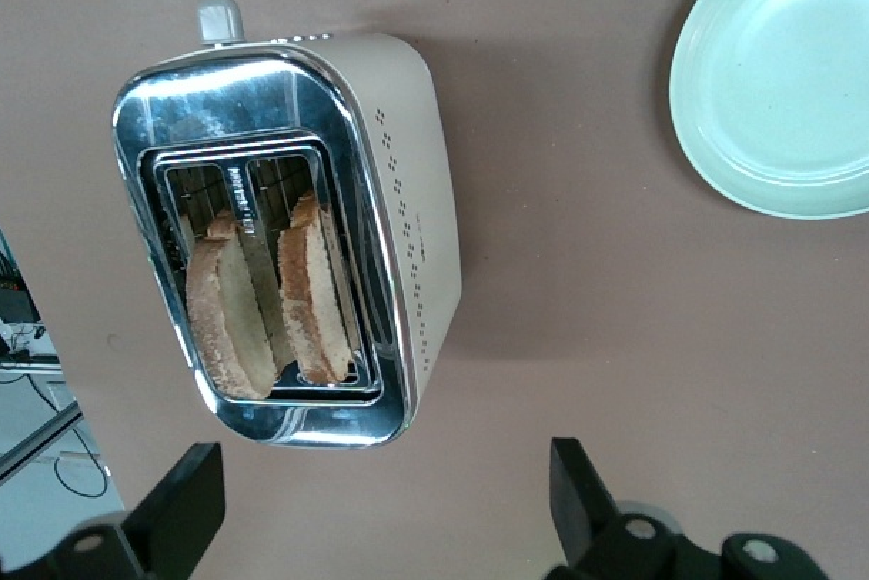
Operator: gripper pushed 27 cm where it points... still short of the toaster at x=394, y=195?
[A] No [B] Yes
Robot: [A]
Operator: Looking through the gripper camera, what's the vertical distance between the gripper's aim line and the toaster at x=394, y=195?
[A] 7.6 cm up [B] 7.6 cm down
Robot: [A]
